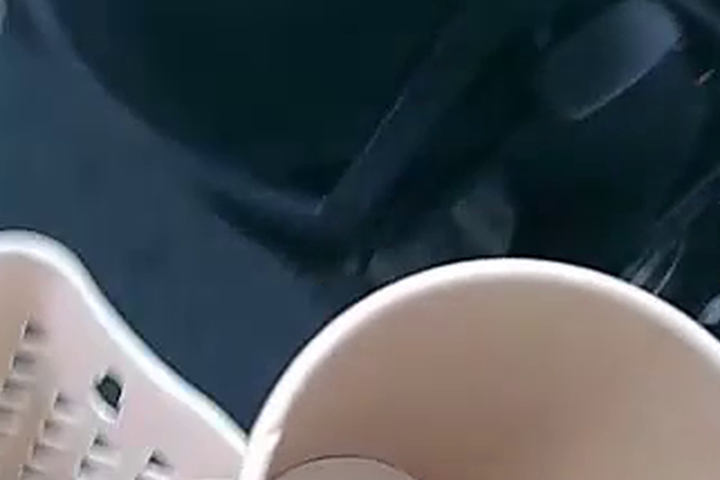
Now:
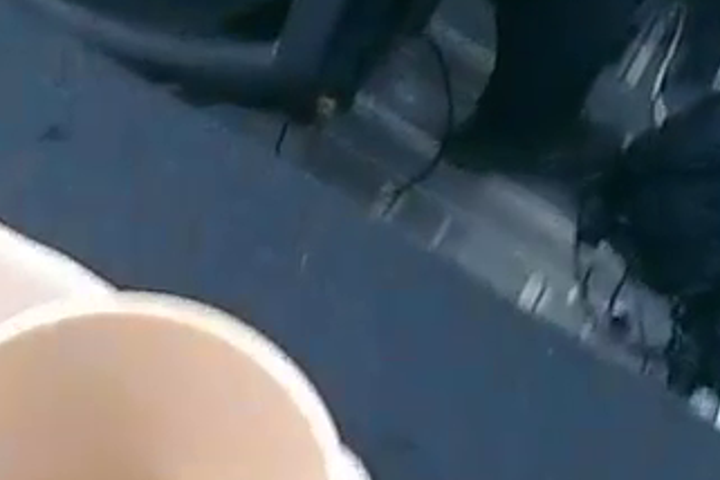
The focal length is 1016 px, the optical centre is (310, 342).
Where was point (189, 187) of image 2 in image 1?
[256, 328]
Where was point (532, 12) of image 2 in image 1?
[554, 219]
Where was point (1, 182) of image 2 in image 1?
hidden
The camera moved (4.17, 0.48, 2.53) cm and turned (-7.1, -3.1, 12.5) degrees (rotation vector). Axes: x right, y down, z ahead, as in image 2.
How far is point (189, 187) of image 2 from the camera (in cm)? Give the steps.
Match in image 1: (256, 328)
Lens distortion: small
Without the rotation = (256, 328) rotated by (7.1, 3.1, -12.5) degrees = (295, 208)
Disparity in x = 295 - 189 = 106 px
Pixels from centre = 295 - 310 = -15 px
Depth = (focal length * move right - pixels from centre * move ahead) / disparity = (1016 * 4.17 - (-15) * 2.53) / 106 = (4236.72 - (-37.95)) / 106 = 4274.67 / 106 = 40.3 cm
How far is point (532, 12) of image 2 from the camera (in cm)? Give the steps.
Match in image 1: (554, 219)
Lens distortion: small
Without the rotation = (554, 219) rotated by (7.1, 3.1, -12.5) degrees = (572, 28)
Disparity in x = 572 - 532 = 40 px
Pixels from centre = 572 - 310 = 262 px
Depth = (focal length * move right - pixels from centre * move ahead) / disparity = (1016 * 4.17 - 262 * 2.53) / 40 = (4236.72 - 662.86) / 40 = 3573.86 / 40 = 89.3 cm
